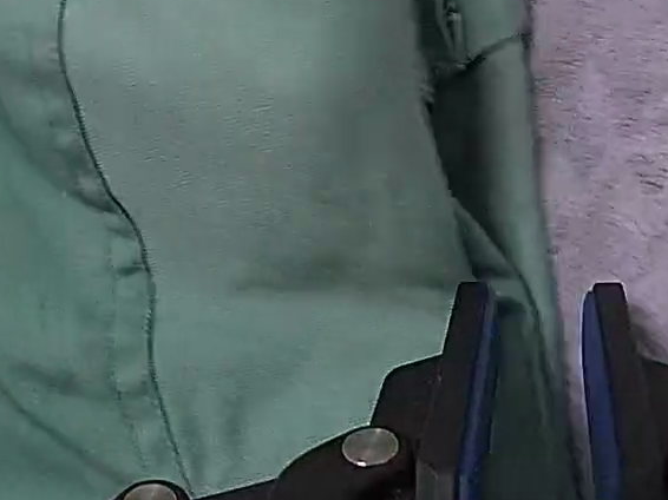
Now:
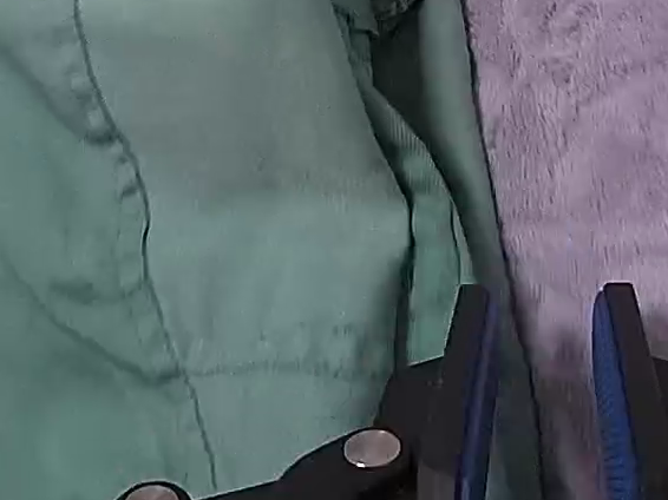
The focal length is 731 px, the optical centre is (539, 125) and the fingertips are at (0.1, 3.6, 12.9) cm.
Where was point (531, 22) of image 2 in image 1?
[618, 107]
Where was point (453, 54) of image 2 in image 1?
[517, 134]
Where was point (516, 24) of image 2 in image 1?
[598, 105]
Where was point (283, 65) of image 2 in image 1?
[315, 128]
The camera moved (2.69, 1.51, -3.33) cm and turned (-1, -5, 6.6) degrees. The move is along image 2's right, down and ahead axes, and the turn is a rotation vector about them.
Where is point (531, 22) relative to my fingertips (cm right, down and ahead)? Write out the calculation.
Match in image 1: (618, 107)
Lens distortion: small
Corrected for the turn = (618, 107) rotated by (1, 5, -6.6) degrees = (680, 81)
Shift in x = 680 − 531 = 149 px
Pixels from centre = 680 − 539 = 141 px
Depth = (focal length × move right − pixels from centre × move ahead) / shift = (731 × 2.69 − 141 × (-3.33)) / 149 = (1966.39 − (-469.53)) / 149 = 2435.92 / 149 = 16.3 cm
Right of the camera = (x − centre x) × depth / focal length = (531 − 539) × 16.3 / 731 = -0.2 cm
Down from the camera = (y − centre y) × depth / focal length = (22 − 125) × 16.3 / 731 = -2.3 cm
Offset = (right, down, depth) − fingertips = (-0.2, -2.3, 16.3) − (0.1, 3.6, 12.9) = (-0.3, -5.9, 3.4) cm
Is that point where the fingertips would close? no
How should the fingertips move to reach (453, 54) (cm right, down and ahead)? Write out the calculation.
Match in image 1: (517, 134)
Lens distortion: small
Corrected for the turn = (517, 134) rotated by (1, 5, -6.6) degrees = (581, 120)
Shift in x = 581 − 453 = 128 px
Pixels from centre = 581 − 539 = 42 px
Depth = (focal length × move right − pixels from centre × move ahead) / shift = (731 × 2.69 − 42 × (-3.33)) / 128 = (1966.39 − (-139.86)) / 128 = 2106.25 / 128 = 16.5 cm
Right of the camera = (x − centre x) × depth / focal length = (453 − 539) × 16.5 / 731 = -1.9 cm
Down from the camera = (y − centre y) × depth / focal length = (54 − 125) × 16.5 / 731 = -1.6 cm
Offset = (right, down, depth) − fingertips = (-1.9, -1.6, 16.5) − (0.1, 3.6, 12.9) = (-2.0, -5.2, 3.6) cm
Is that point where the fingertips would close? no
